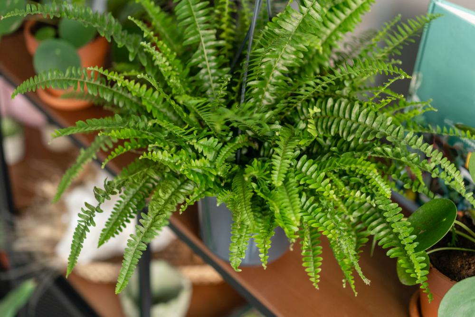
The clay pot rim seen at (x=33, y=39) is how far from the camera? 114.5 cm
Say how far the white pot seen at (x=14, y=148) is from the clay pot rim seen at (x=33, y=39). 54.7 cm
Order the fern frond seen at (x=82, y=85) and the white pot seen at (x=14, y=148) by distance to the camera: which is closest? the fern frond
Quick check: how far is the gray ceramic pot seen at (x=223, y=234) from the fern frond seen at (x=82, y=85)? 25.8 cm
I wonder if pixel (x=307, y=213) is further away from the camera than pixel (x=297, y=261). no
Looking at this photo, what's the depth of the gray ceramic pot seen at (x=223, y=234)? 91.3 cm
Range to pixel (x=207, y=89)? 88.5 cm
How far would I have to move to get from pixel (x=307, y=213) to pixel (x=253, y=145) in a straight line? 11.1 cm
